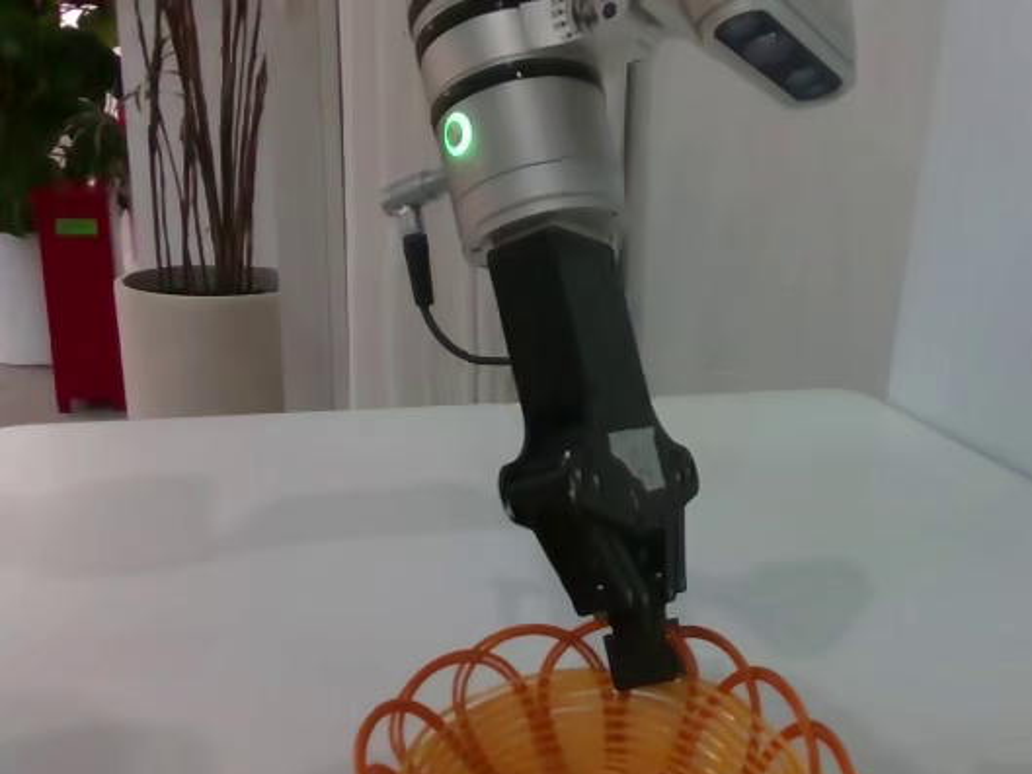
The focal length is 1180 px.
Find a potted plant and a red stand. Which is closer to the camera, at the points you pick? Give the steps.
Potted plant: at (198, 316), depth ≈ 234.3 cm
Red stand: at (71, 213), depth ≈ 316.7 cm
Depths: 234.3 < 316.7
Answer: potted plant
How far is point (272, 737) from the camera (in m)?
0.411
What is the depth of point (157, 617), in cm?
49.5
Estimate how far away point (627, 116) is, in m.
1.919
